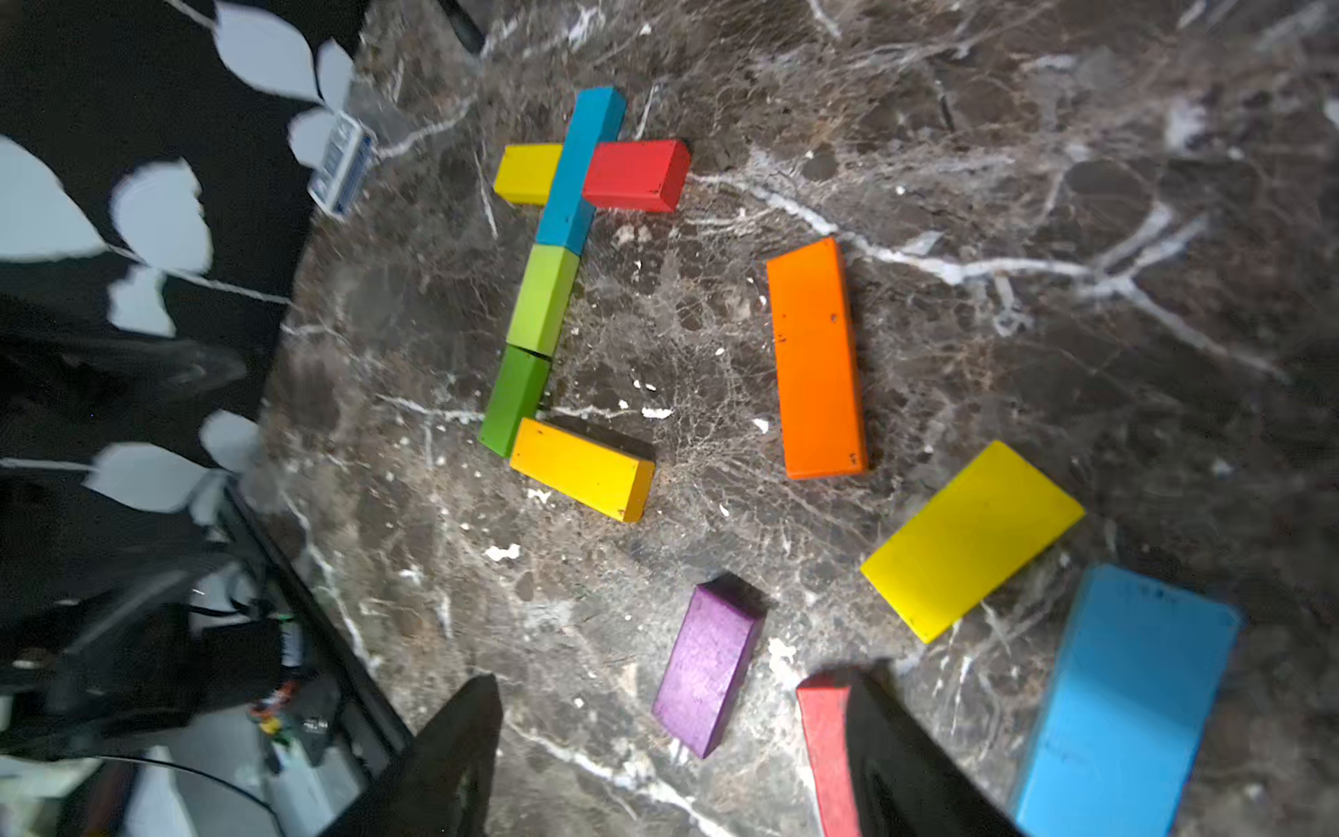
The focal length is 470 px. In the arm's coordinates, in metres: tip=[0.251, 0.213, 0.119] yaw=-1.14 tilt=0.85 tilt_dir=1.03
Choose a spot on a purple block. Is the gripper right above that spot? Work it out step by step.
Purple block: pixel (706, 667)
Going straight down, the gripper lands at: (818, 620)
Gap right in the picture ≈ -0.043 m
Gap up in the picture ≈ -0.020 m
Picture right, in the arm's axes = (cos(yaw), sin(yaw)) = (cos(-1.14), sin(-1.14)) = (0.418, -0.909)
Picture up, in the arm's axes = (-sin(yaw), cos(yaw)) = (0.909, 0.418)
Move = gap right · picture right + gap up · picture up = -0.043 · (0.418, -0.909) + (-0.020) · (0.909, 0.418) = (-0.036, 0.031) m
New position = tip + move = (0.251, 0.213) + (-0.036, 0.031) = (0.215, 0.244) m
Distance to move = √((-0.036)² + 0.031²) = 0.048 m
Lined up (within 0.02 m)? 0.048 ≥ 0.02, so no
